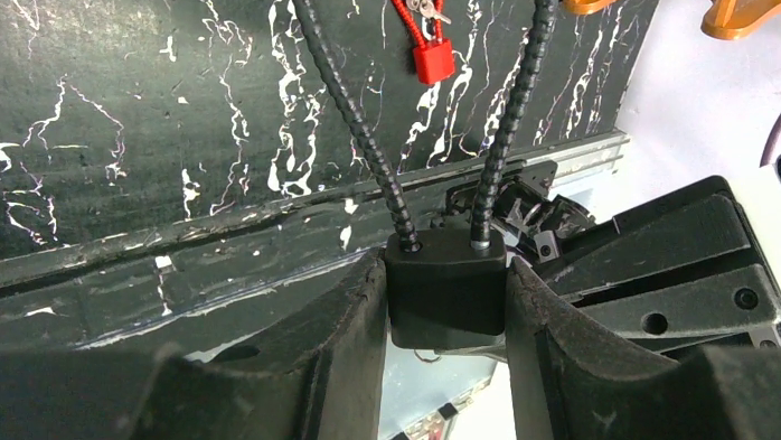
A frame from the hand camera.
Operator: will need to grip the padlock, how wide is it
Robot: 3.6cm
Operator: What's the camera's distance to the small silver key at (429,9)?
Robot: 40.4cm
